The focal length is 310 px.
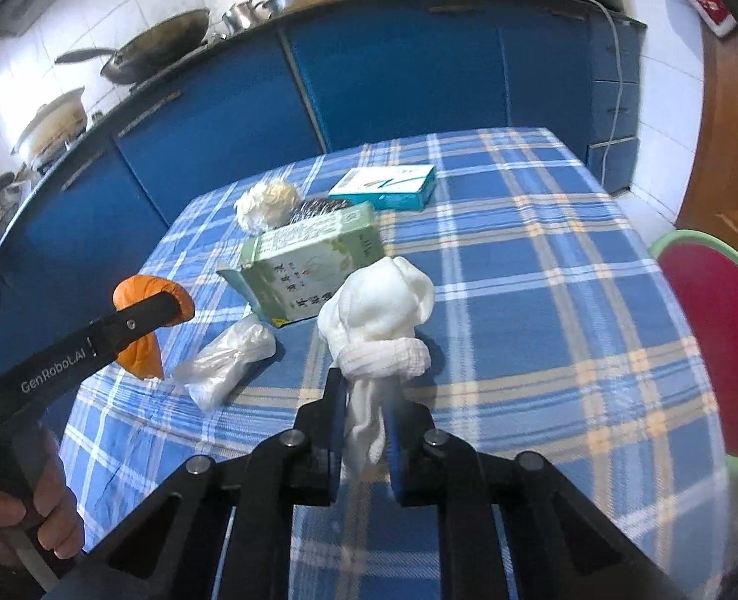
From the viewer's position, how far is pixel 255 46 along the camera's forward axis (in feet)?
1.245

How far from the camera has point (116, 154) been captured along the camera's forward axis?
402mm

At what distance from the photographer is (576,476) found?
0.322 ft

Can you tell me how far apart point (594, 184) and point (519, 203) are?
9.2 cm

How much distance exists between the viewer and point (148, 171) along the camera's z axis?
0.458 meters

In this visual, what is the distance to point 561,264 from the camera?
174 mm

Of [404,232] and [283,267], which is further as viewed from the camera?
[404,232]

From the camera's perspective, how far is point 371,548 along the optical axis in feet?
0.342

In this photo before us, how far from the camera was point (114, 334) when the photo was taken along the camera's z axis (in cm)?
10.1

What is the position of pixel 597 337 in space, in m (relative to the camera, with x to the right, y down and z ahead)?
(0.126, 0.021, 0.136)

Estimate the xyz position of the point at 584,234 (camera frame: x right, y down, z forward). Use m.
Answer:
(0.158, -0.048, 0.184)

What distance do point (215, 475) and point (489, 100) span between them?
2.604 ft

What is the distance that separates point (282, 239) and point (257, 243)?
0.019m

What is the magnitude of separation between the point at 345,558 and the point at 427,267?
17.9 cm

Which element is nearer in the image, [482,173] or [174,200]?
[482,173]

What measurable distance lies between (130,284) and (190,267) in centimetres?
16.3

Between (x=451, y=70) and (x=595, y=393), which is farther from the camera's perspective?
(x=451, y=70)

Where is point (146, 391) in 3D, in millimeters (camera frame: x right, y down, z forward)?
(-184, 76, 201)

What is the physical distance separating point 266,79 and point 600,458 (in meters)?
0.646

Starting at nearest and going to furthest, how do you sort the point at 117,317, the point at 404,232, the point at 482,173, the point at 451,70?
the point at 117,317
the point at 404,232
the point at 482,173
the point at 451,70

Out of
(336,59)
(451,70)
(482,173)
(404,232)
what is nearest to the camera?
(404,232)

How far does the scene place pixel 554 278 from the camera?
0.555 feet

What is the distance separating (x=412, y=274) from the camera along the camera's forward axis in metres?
0.116
